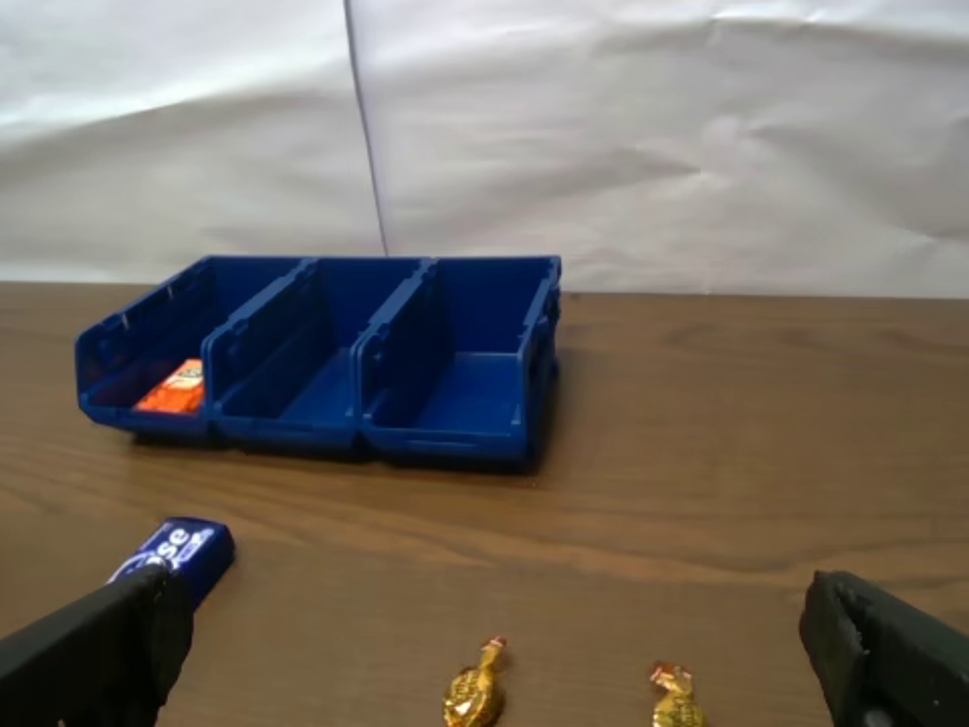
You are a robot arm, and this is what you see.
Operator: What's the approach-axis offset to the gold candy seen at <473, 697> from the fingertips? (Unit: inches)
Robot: 3.6 in
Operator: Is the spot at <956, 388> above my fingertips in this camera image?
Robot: Yes
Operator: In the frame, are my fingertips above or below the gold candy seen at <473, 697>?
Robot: Above
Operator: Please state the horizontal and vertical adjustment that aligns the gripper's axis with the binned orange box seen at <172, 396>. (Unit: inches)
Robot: Left 9.0 in, down 6.0 in
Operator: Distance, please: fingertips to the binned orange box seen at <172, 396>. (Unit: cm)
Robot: 40.8 cm
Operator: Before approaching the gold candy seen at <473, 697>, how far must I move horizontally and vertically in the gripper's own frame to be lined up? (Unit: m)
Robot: Left 0.014 m, down 0.160 m
